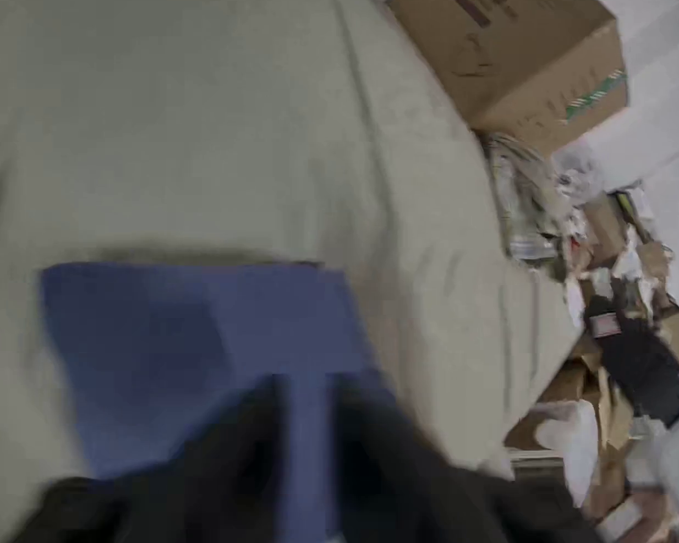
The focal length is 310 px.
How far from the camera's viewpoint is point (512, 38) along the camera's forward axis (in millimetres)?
541

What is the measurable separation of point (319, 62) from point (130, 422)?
465 mm

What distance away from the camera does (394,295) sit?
0.30 metres

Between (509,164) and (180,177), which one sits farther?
(509,164)

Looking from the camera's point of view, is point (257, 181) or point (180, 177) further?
point (257, 181)

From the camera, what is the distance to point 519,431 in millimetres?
784

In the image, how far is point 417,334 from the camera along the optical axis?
12.22 inches

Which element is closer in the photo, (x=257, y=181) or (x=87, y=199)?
(x=87, y=199)

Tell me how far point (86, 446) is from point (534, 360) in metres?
0.60

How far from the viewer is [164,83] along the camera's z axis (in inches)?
8.72

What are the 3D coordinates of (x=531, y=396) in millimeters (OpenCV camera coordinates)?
(319, 209, 435)

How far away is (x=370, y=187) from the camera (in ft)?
1.11

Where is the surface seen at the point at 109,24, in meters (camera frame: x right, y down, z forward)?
(-0.237, -0.259, 0.196)

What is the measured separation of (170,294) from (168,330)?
23mm

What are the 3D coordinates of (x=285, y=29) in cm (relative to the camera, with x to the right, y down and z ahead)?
(-7.2, -36.1, 36.9)

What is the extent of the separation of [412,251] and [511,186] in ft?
1.46

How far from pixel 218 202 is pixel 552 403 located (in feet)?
3.56

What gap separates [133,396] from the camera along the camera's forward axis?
0.14 meters

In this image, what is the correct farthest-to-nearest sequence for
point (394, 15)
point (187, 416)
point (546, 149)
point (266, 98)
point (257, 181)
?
point (546, 149), point (394, 15), point (266, 98), point (257, 181), point (187, 416)

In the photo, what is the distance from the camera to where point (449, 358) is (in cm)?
33.2

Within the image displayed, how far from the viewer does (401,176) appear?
1.274ft

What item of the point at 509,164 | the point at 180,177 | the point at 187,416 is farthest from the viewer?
the point at 509,164

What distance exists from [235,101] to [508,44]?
2.305 ft
